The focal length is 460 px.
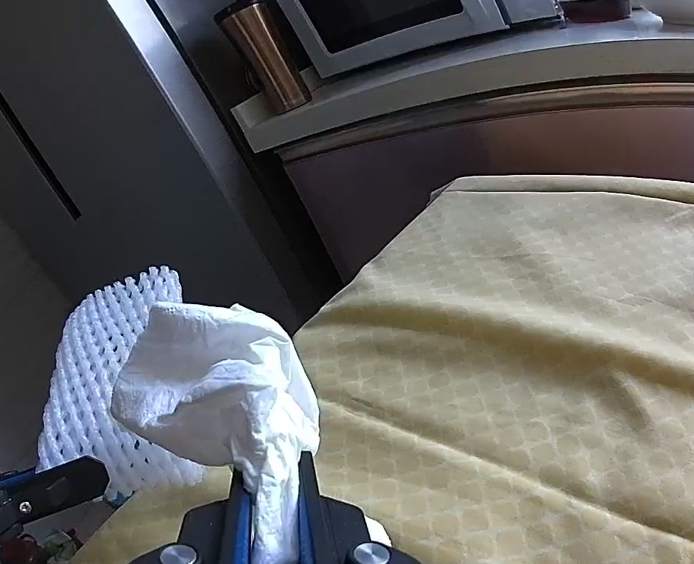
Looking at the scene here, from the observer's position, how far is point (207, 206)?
72.0 cm

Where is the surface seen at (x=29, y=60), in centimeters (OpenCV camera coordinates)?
(-57.2, -46.5, 64.3)

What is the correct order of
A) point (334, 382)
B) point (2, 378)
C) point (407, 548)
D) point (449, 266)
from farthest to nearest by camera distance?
point (2, 378), point (449, 266), point (334, 382), point (407, 548)

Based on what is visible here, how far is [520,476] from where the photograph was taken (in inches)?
6.34

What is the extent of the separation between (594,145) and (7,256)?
1.483 meters

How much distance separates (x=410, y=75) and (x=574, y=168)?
231 millimetres

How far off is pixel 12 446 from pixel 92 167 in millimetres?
972

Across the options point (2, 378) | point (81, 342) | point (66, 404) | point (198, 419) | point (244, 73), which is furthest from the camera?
point (2, 378)

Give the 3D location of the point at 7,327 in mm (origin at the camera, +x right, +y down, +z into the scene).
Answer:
(-1034, 102, 1109)

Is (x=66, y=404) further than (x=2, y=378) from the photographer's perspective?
No

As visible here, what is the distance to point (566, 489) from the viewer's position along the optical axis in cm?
14.8

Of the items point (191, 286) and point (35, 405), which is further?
point (35, 405)

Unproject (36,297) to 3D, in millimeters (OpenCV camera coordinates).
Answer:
(-970, 16, 1193)

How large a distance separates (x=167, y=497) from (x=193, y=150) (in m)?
0.558

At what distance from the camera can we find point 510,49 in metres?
0.485

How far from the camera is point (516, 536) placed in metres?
0.140

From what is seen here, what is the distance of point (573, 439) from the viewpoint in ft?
0.540

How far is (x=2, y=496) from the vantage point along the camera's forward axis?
12.0cm

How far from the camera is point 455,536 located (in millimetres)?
148

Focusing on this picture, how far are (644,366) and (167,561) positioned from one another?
202 mm

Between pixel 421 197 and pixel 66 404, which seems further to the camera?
pixel 421 197

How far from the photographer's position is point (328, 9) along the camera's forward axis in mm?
703
